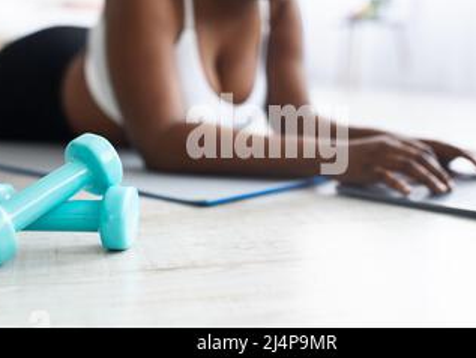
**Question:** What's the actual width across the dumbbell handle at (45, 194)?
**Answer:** 29mm

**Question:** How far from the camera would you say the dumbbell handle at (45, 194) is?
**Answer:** 1060mm

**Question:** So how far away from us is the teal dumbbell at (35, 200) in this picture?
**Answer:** 1049mm

